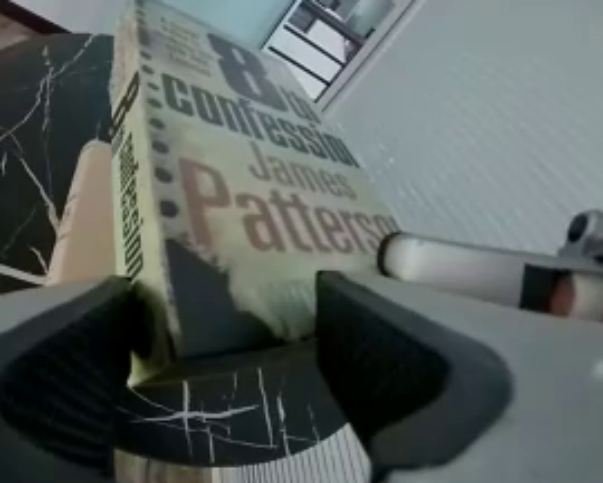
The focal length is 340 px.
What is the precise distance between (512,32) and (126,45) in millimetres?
500

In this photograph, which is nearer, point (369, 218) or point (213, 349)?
point (213, 349)

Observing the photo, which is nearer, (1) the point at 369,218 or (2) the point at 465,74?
(1) the point at 369,218

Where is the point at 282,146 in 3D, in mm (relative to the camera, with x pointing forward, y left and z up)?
(141, 7, 40)

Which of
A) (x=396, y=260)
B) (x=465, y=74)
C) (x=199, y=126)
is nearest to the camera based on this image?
(x=199, y=126)

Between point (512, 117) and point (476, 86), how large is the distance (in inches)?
2.61

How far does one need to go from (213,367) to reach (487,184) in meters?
0.449

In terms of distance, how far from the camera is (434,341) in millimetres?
68

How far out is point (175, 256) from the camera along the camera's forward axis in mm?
97

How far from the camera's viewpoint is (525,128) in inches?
15.71

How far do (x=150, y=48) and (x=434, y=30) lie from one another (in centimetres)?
49.3

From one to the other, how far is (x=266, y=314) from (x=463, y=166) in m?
0.435

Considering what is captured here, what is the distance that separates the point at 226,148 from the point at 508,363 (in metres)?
0.105

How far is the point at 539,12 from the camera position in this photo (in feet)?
1.159

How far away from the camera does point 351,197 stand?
15.9cm

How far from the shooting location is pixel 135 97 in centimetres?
10.7

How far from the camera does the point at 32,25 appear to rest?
111.7 cm

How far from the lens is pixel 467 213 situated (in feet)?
1.504

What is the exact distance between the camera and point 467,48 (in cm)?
42.1

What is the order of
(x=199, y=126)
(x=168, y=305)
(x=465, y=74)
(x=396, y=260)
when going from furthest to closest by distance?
(x=465, y=74), (x=396, y=260), (x=199, y=126), (x=168, y=305)

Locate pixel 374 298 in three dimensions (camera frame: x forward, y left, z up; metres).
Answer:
(0.086, -0.017, -0.014)

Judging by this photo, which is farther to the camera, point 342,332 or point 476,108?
point 476,108

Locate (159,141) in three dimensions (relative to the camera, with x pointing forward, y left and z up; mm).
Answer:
(104, 48, 32)
